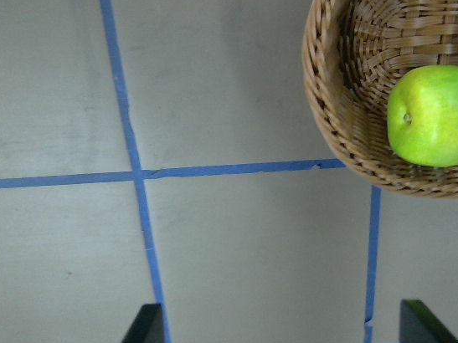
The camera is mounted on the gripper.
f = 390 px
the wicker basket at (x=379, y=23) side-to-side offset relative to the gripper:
right 96 mm
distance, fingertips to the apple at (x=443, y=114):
209 mm
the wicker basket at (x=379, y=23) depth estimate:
330 mm
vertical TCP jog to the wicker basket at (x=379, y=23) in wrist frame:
up 165 mm
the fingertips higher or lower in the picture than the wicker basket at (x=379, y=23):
lower
